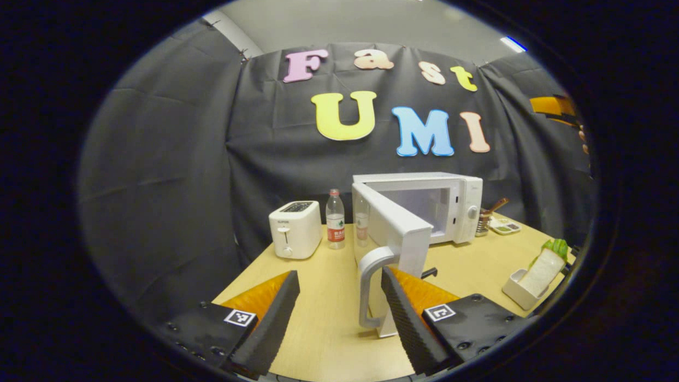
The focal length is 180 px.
Q1. Does the microwave at <443, 204> fall at a range of less than 80 cm from the camera? True or false?
A1. true

Q2. How far apart, point to point, are the table at <326, 322> and the bottle at <335, 221> (centimetres)?
A2. 39.1

Q3. Tell me how far into the scene the table at <326, 322> sits, measured from the camera. (Unit: centimetres)
A3. 25.7

Q4. the depth at pixel <273, 68> (centimetres)?
A4. 80.4

Q5. Where along the depth axis is pixel <333, 95>, counting from the camera (centimetres)?
A5. 81.5

